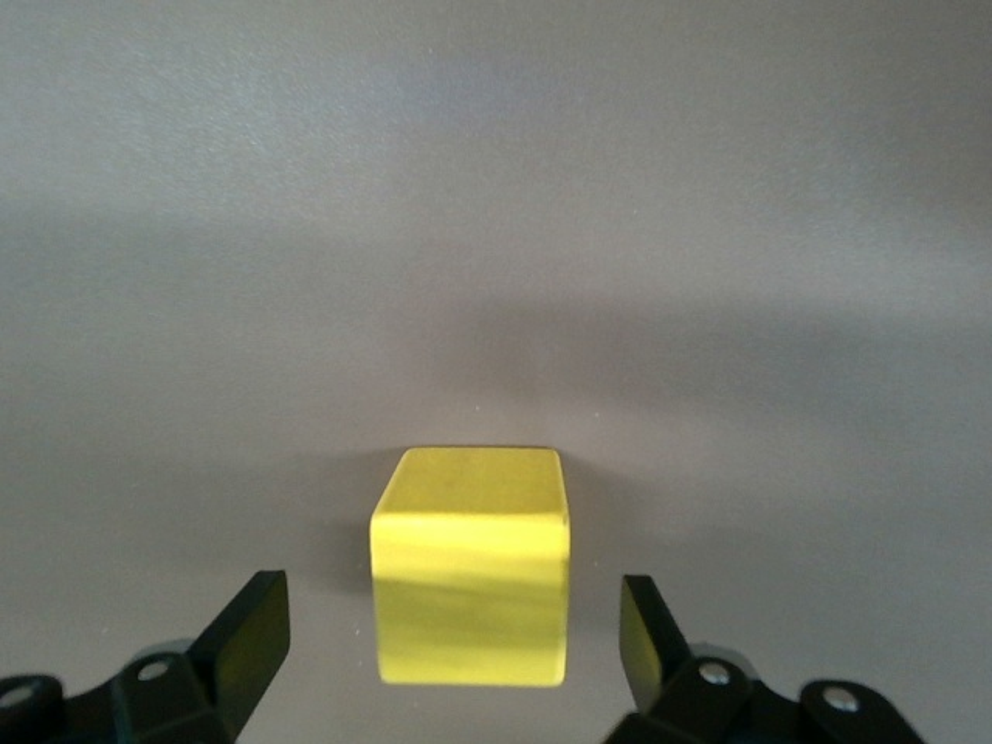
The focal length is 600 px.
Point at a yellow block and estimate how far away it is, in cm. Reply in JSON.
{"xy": [470, 520], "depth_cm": 14.8}
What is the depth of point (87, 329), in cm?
18.9
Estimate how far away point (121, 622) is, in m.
0.214
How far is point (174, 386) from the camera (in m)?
0.192
